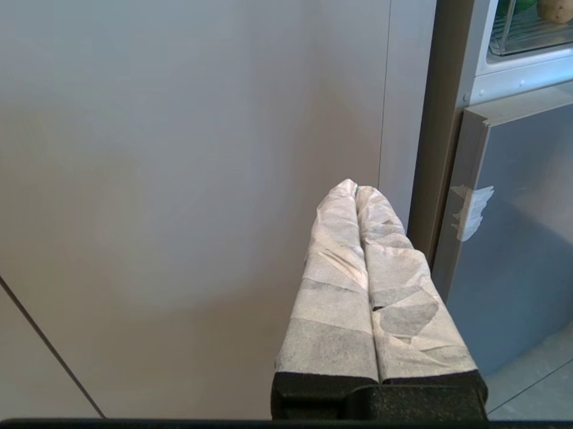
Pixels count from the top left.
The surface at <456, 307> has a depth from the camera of 0.700 metres.
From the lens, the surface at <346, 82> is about 0.468 metres away.
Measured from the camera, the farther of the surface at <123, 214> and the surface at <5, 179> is the surface at <123, 214>.
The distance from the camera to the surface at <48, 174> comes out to 0.396 metres.
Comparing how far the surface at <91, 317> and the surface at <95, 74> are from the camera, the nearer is the surface at <95, 74>.
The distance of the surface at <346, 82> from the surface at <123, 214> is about 0.297 metres.
